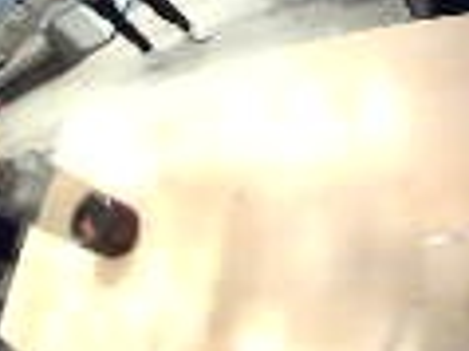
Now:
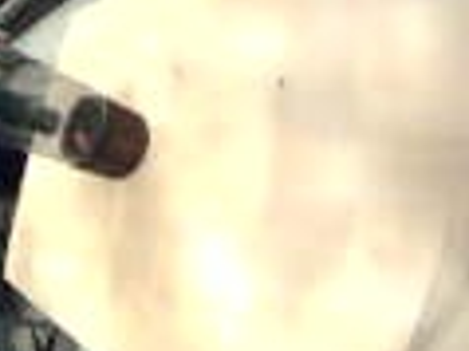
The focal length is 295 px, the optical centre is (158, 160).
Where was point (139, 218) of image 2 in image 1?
[130, 292]
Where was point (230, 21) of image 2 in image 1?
[206, 142]
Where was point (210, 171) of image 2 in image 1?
[188, 257]
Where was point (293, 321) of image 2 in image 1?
out of view
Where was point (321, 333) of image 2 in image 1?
out of view
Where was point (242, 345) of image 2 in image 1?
out of view
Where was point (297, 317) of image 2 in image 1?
out of view
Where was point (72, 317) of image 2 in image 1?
out of view
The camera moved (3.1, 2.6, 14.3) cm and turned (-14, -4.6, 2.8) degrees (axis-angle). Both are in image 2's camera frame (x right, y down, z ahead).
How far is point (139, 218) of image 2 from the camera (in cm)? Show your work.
In image 1: (130, 292)
Lens distortion: too large to triangulate
Depth ≈ 42.7 cm
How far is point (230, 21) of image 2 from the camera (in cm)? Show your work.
In image 1: (206, 142)
Lens distortion: too large to triangulate
Depth ≈ 41.0 cm
